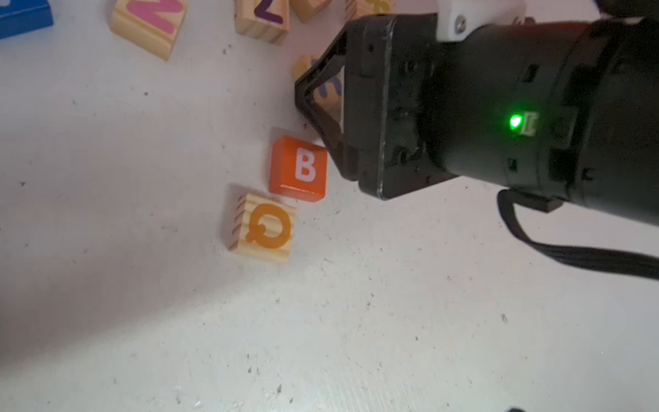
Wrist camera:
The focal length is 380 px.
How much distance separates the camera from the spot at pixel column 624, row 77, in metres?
0.123 m from the camera.
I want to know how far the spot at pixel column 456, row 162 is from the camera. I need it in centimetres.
Looks like 16.9 cm.
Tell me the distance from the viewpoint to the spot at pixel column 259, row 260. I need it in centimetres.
Roughly 20.7 cm from the viewpoint.
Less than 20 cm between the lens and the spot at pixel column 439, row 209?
no
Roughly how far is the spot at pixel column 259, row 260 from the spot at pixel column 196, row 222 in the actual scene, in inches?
Somewhere around 1.6 in.
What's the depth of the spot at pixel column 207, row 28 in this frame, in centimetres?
Estimated at 21.6 cm.
